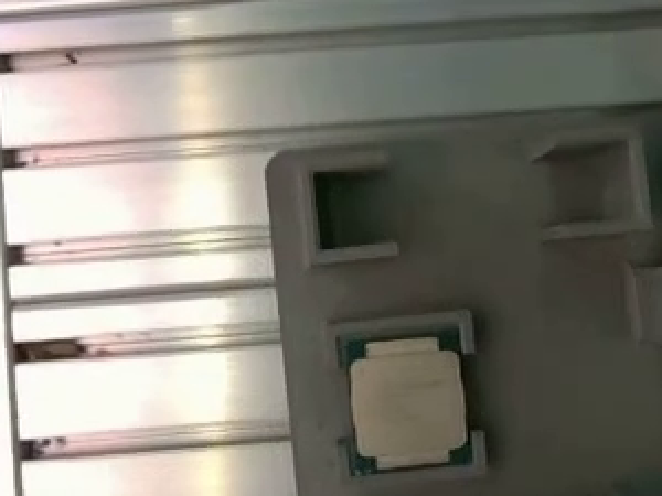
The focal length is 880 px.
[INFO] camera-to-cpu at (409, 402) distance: 33.6 cm
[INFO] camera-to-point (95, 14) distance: 35.8 cm
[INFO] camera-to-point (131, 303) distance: 35.8 cm
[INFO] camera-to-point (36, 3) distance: 35.8 cm
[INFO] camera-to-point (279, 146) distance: 35.7 cm
